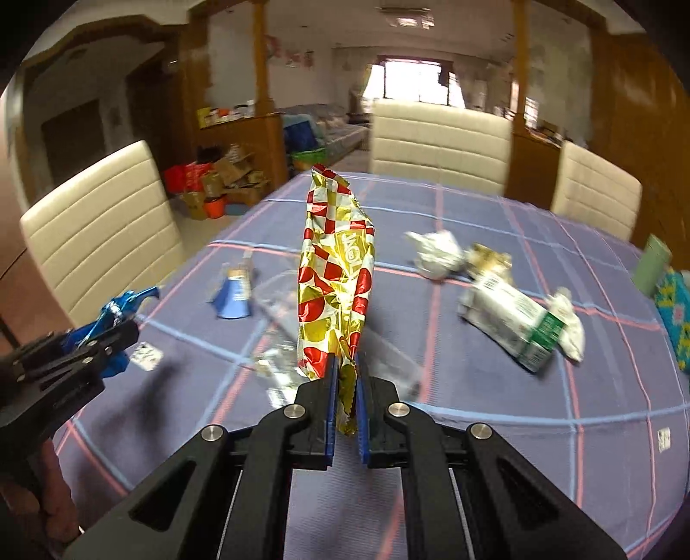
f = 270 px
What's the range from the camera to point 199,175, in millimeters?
Point 199,175 sits about 1995 mm away.

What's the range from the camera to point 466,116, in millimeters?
Point 466,116 sits about 540 mm away.

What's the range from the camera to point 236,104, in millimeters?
Point 236,104 sits about 1939 mm away.

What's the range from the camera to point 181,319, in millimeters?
Point 181,319 sits about 254 mm away.

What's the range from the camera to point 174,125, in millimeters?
Point 174,125 sits about 1883 mm away.

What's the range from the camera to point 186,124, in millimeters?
Point 186,124 sits about 1840 mm away.

